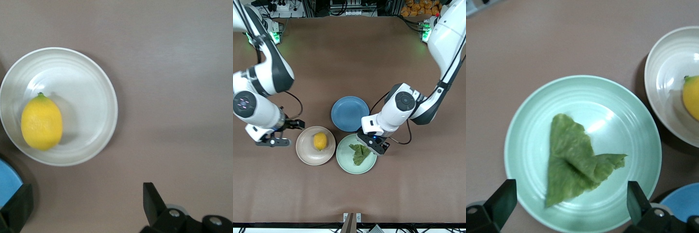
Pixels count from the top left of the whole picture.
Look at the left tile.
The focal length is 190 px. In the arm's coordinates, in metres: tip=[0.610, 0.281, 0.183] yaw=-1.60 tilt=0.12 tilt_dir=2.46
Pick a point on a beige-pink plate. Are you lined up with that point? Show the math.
Beige-pink plate: pixel (85, 92)
Going straight down, the gripper lands at: (100, 132)
Error right in the image ≈ -0.026 m
Error up in the image ≈ 0.065 m
Image right, in the arm's axes = (cos(yaw), sin(yaw)) = (cos(-1.60), sin(-1.60)) = (-0.029, -1.000)
Image up, in the arm's axes = (-sin(yaw), cos(yaw)) = (1.000, -0.029)
Move = error right · image right + error up · image up = -0.026 · (-0.029, -1.000) + 0.065 · (1.000, -0.029) = (0.066, 0.024) m
Goal = tip + move = (0.610, 0.281) + (0.066, 0.024) = (0.676, 0.305) m
Length of the move = √(0.066² + 0.024²) = 0.070 m
Lined up (within 0.02 m)? 0.070 ≥ 0.02, so no
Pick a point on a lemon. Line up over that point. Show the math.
Lemon: pixel (42, 122)
Going straight down, the gripper lands at: (100, 132)
Error right in the image ≈ -0.081 m
Error up in the image ≈ 0.029 m
Image right, in the arm's axes = (cos(yaw), sin(yaw)) = (cos(-1.60), sin(-1.60)) = (-0.029, -1.000)
Image up, in the arm's axes = (-sin(yaw), cos(yaw)) = (1.000, -0.029)
Move = error right · image right + error up · image up = -0.081 · (-0.029, -1.000) + 0.029 · (1.000, -0.029) = (0.031, 0.080) m
Goal = tip + move = (0.610, 0.281) + (0.031, 0.080) = (0.641, 0.361) m
Length of the move = √(0.031² + 0.080²) = 0.086 m
Lined up already (within 0.02 m)? 0.086 ≥ 0.02, so no
